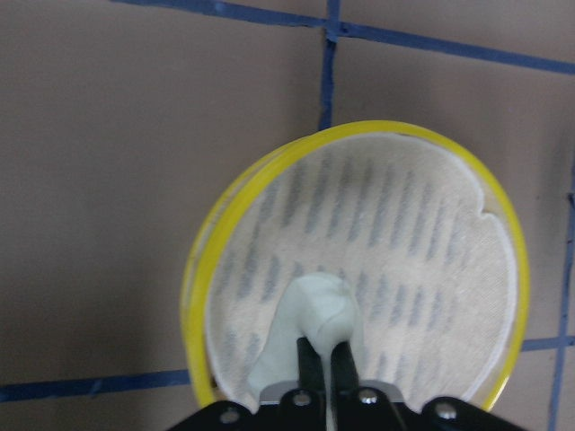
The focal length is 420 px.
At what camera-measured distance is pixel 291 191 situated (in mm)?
256

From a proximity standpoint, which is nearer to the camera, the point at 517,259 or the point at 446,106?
the point at 517,259

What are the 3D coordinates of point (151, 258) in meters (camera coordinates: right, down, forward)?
(-0.088, 0.026, 0.265)

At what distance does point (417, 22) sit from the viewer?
0.312 m

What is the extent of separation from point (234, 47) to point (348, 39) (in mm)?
83

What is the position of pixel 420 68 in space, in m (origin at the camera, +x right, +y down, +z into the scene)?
(0.098, -0.112, 0.315)

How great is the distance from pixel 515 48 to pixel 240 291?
295mm

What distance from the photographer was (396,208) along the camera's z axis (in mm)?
277

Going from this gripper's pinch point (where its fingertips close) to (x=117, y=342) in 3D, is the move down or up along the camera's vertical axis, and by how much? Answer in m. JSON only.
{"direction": "down", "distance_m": 0.021}

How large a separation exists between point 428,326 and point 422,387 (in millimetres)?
43

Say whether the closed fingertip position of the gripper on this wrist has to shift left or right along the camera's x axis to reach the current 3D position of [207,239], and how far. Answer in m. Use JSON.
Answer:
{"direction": "left", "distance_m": 0.058}

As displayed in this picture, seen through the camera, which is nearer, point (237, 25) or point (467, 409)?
point (467, 409)

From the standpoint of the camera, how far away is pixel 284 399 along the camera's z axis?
11.4 cm

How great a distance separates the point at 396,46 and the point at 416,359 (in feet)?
0.748

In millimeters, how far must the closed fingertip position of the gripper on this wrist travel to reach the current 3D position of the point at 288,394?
47

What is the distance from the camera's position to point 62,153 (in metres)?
0.247

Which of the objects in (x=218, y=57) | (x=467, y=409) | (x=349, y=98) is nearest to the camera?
(x=467, y=409)

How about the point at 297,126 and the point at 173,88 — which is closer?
the point at 173,88

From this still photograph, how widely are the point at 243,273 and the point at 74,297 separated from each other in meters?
0.104

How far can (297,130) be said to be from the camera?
0.289m

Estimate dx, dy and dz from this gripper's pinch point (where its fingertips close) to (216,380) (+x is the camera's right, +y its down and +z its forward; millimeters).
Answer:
(-54, 34, 74)

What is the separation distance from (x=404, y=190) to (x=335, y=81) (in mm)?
93

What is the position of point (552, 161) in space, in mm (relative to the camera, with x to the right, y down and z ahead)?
(227, -48, 359)

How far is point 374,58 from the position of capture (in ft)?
0.996

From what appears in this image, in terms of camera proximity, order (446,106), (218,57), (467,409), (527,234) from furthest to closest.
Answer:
(527,234) > (446,106) > (218,57) > (467,409)

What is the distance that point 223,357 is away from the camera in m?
0.244

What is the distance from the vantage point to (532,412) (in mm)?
368
